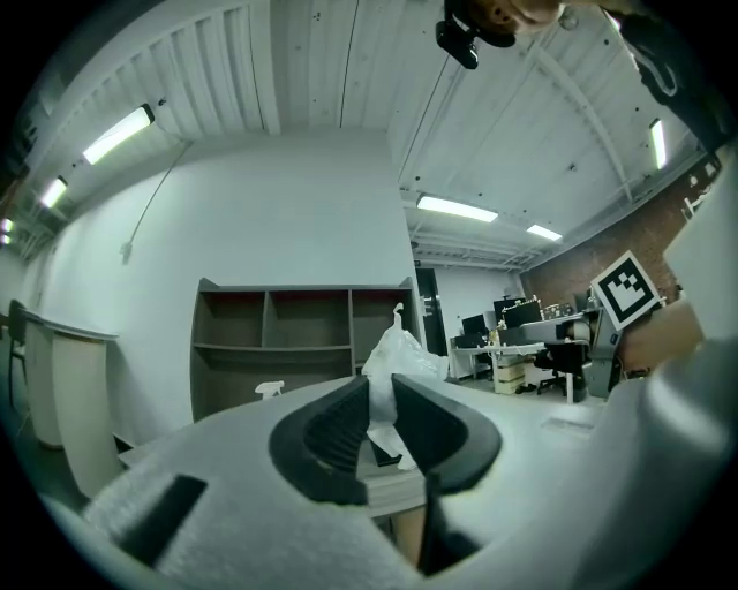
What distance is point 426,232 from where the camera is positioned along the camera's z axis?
266.4 cm

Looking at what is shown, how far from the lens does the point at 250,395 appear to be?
537mm

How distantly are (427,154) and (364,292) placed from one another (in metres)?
1.752

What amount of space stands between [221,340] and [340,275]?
574mm

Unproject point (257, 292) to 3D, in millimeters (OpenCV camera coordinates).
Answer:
(-411, -12, 563)

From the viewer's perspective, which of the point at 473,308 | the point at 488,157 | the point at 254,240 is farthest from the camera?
the point at 473,308

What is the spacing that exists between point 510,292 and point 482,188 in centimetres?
337.1

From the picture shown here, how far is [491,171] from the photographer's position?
1.579 meters

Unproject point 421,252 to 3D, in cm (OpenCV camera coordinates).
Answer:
(103.4, -89.1, 351.9)

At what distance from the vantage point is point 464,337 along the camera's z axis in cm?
289.0

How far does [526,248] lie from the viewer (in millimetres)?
3171

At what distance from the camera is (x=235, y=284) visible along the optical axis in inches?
25.63

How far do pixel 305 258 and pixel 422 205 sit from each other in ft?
4.763

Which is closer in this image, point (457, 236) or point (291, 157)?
point (291, 157)

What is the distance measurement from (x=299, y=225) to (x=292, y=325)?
492mm

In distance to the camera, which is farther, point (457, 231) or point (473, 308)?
point (473, 308)

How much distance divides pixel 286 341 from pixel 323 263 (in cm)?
37.0

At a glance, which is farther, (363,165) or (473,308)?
(473,308)

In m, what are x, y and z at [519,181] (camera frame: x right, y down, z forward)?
(1.950, -1.512, 1.648)

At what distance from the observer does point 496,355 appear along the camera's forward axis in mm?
2155

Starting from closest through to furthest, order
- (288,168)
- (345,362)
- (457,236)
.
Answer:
(345,362)
(288,168)
(457,236)

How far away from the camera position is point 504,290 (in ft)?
12.938

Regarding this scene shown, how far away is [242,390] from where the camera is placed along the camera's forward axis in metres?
0.534
